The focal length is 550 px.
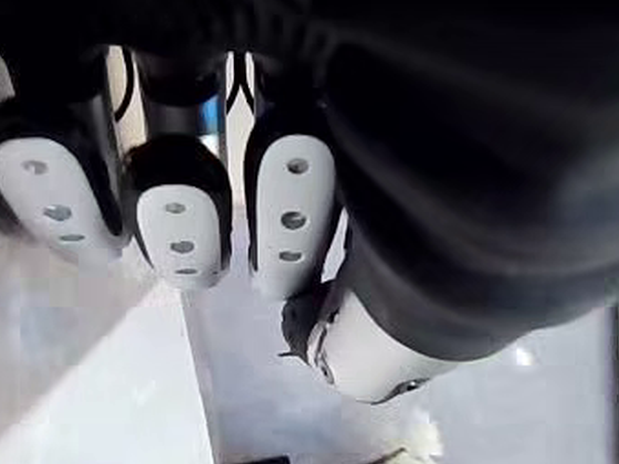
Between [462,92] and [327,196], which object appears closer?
[462,92]

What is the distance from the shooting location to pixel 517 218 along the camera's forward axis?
56 mm

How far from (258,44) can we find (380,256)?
0.109 feet

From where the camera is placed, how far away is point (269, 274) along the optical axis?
0.367 ft

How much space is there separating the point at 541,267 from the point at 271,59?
1.85 inches

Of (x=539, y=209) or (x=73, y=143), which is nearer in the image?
(x=539, y=209)

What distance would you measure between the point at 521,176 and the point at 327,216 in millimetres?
49

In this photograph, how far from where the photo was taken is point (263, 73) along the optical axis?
88 mm

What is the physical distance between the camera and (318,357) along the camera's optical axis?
0.108 meters

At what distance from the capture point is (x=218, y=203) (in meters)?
0.102

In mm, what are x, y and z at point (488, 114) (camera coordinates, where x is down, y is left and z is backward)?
(-11, -16, -53)

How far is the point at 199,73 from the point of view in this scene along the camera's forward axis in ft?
0.330

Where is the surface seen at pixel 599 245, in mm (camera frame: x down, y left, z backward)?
(2, -29, -58)

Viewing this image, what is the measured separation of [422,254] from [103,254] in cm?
7.3

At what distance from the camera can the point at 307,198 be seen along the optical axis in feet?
0.318

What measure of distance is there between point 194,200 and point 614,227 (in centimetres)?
6.6

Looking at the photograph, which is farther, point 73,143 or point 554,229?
point 73,143

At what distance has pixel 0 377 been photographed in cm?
11.0

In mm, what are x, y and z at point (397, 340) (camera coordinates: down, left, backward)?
(17, -13, -83)

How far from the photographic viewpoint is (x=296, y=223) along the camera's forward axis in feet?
0.335
